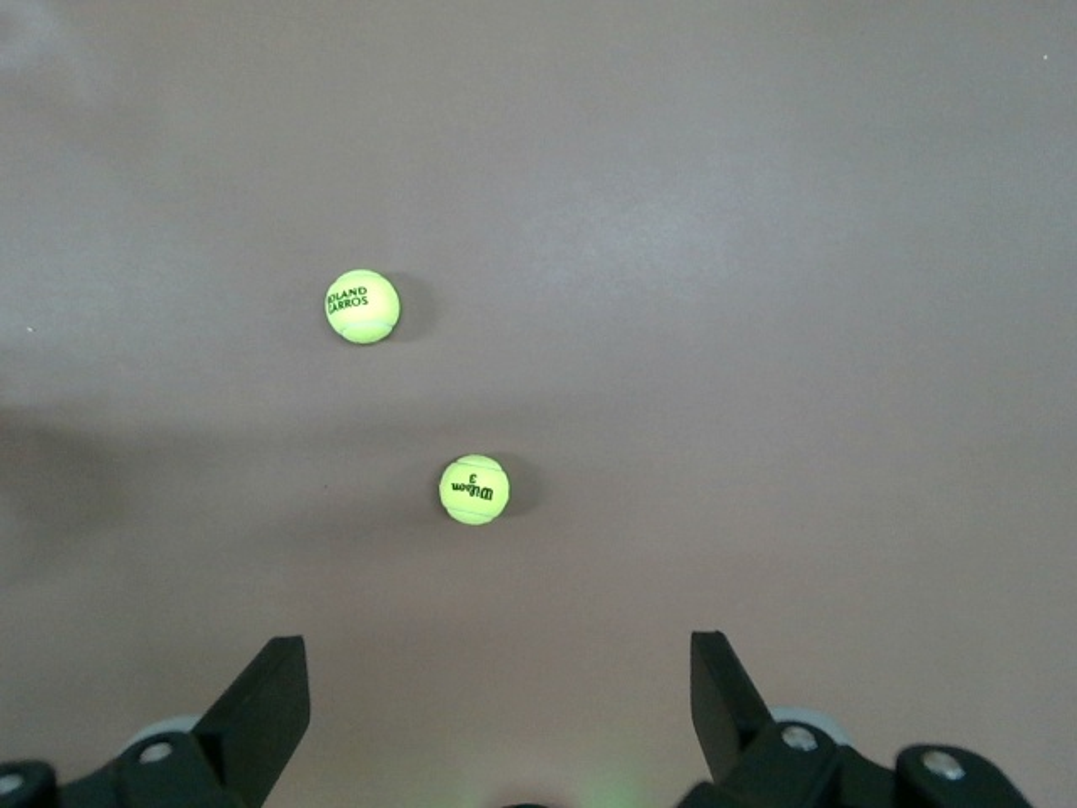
Operator: From this photo, how wide is the yellow-green tennis ball at (360, 302)?
a) 0.107 m
b) 0.065 m
Robot: b
